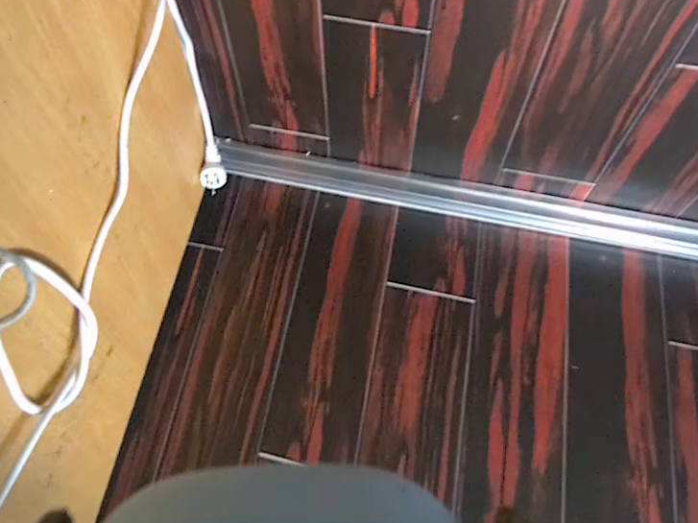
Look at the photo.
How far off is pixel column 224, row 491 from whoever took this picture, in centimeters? about 8 cm
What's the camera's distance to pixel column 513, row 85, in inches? about 27 in
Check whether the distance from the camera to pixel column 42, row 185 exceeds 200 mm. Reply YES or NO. YES
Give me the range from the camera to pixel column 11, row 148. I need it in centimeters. about 41 cm
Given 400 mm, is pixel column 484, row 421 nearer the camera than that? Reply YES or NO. NO
